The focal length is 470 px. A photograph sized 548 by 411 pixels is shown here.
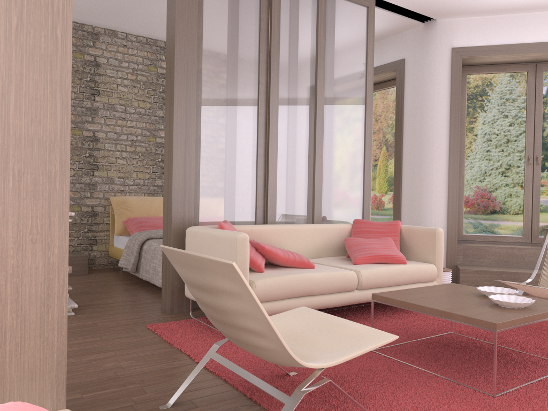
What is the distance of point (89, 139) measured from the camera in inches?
248

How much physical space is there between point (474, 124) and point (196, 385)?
5076mm

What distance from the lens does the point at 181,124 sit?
13.1ft

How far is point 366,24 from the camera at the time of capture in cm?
521

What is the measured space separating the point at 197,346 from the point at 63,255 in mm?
2258

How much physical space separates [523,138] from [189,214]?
4373 millimetres

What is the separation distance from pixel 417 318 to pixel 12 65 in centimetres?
369

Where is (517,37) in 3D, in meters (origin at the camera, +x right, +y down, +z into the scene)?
(2.88, -1.98, 5.61)

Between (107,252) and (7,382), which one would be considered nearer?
(7,382)

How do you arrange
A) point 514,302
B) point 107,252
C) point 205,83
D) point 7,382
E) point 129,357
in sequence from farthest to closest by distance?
point 107,252 → point 205,83 → point 129,357 → point 514,302 → point 7,382

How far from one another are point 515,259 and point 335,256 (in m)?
2.44

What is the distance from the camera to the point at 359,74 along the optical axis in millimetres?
5160

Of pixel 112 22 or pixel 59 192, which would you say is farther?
pixel 112 22

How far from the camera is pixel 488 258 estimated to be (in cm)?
571

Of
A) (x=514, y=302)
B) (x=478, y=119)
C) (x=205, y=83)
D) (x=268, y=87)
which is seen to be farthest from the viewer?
(x=478, y=119)

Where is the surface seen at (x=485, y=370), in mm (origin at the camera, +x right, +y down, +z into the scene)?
(1233, 959, 2765)

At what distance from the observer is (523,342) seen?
3328 mm

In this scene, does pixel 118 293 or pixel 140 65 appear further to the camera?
pixel 140 65

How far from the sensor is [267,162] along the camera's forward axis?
4590 millimetres

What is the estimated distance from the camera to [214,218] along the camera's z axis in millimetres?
4317

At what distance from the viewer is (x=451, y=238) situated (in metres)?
5.79

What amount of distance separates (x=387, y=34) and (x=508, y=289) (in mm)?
4353

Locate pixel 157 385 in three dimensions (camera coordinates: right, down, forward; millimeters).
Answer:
(-607, 936, 2475)
